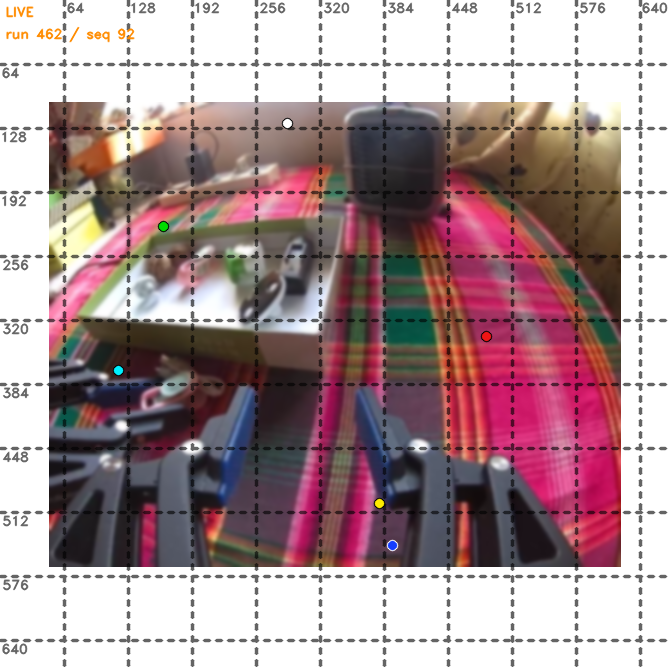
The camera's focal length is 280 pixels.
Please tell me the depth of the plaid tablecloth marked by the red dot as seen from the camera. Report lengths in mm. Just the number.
185
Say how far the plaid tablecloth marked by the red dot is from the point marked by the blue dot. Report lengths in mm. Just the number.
151
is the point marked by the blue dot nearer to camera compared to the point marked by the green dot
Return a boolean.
True
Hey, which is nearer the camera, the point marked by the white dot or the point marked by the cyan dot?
point marked by the cyan dot
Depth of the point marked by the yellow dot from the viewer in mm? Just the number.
121
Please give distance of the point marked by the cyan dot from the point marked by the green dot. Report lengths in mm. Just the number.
307
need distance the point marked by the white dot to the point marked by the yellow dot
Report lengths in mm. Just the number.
673
